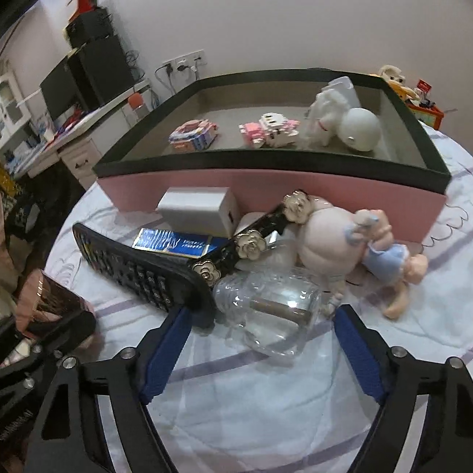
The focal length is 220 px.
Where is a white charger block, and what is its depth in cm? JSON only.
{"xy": [197, 211], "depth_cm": 13.5}
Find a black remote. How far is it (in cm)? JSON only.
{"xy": [138, 269], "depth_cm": 11.5}
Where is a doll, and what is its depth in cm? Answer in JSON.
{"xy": [338, 237], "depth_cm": 10.5}
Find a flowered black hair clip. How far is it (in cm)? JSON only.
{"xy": [248, 237], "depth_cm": 11.0}
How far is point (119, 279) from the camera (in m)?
0.136
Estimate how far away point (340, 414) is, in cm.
8.6
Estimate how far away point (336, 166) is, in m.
0.110
